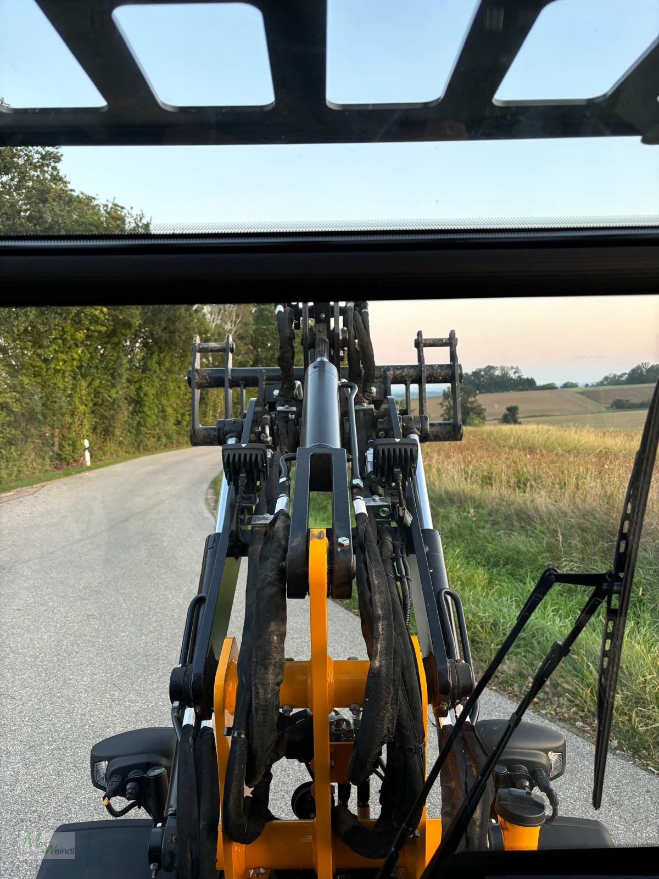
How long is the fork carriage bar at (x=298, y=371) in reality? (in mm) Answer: Roughly 1123 millimetres at its longest.
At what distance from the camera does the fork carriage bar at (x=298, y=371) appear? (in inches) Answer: It's 152.6 inches away.
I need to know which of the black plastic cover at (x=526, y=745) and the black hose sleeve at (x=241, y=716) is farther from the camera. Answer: The black plastic cover, I'd say.
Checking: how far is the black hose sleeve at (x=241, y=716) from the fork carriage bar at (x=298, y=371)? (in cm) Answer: Roughly 196.3 centimetres.
